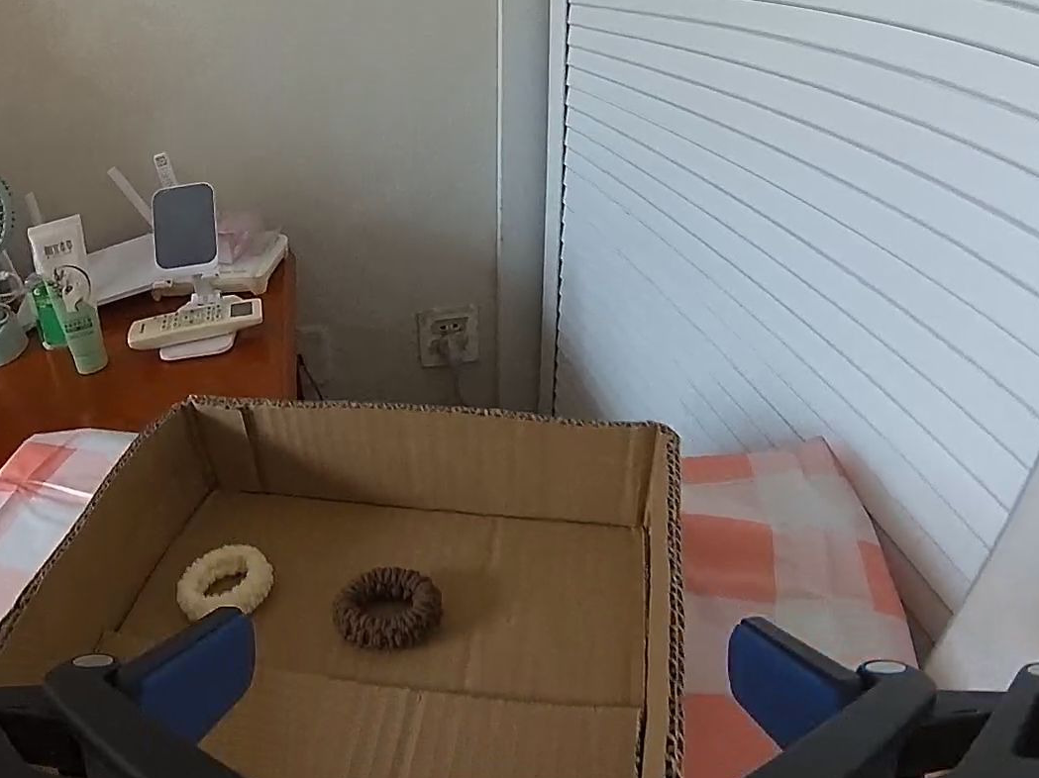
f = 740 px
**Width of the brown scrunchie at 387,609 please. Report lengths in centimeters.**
4.8

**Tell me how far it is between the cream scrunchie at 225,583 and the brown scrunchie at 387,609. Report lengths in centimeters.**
8.3

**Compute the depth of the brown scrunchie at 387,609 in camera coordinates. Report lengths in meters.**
0.326

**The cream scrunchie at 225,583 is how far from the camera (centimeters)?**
33.8

